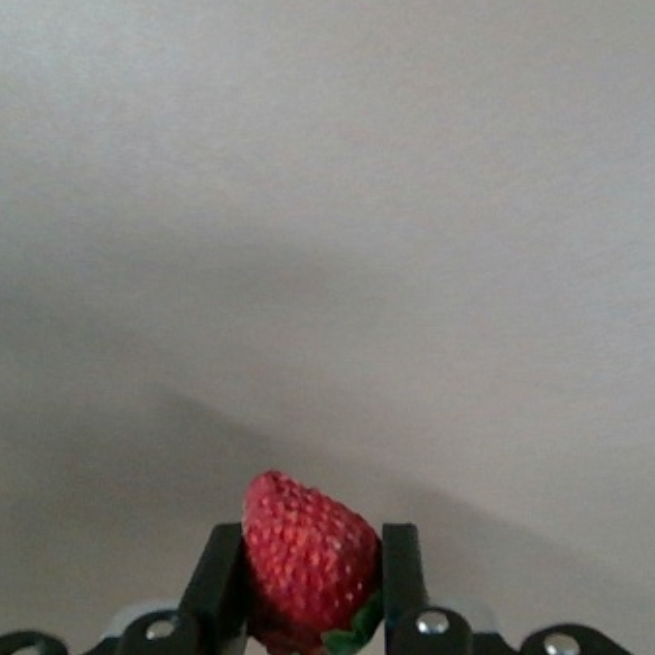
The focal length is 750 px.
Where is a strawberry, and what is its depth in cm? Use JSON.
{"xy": [313, 553], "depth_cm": 13.9}
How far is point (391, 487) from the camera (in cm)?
20.8
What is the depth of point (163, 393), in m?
0.217
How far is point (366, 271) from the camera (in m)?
0.211
